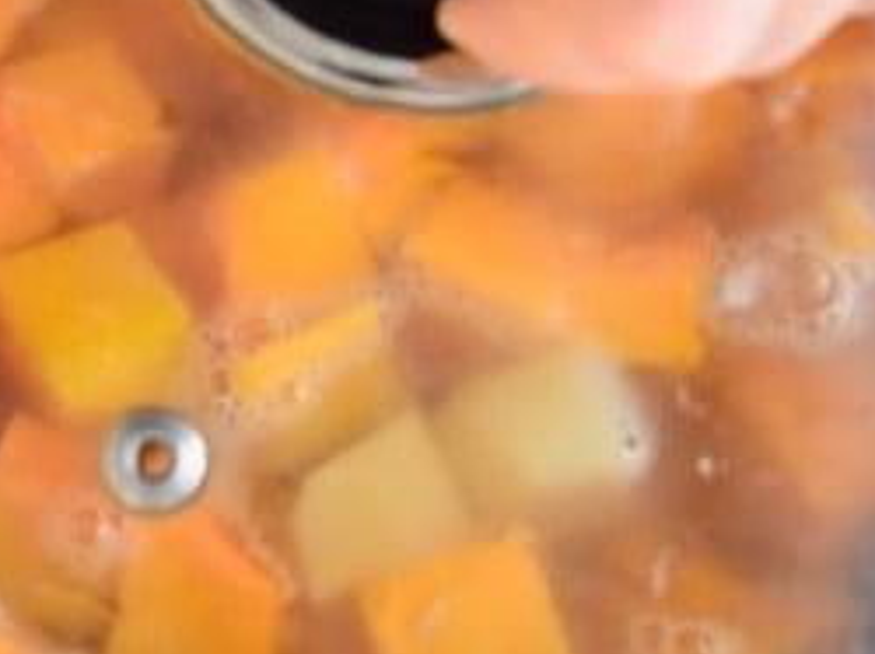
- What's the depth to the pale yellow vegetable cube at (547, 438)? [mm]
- Its depth is about 463mm.
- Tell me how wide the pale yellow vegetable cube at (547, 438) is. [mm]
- It's about 25mm across.
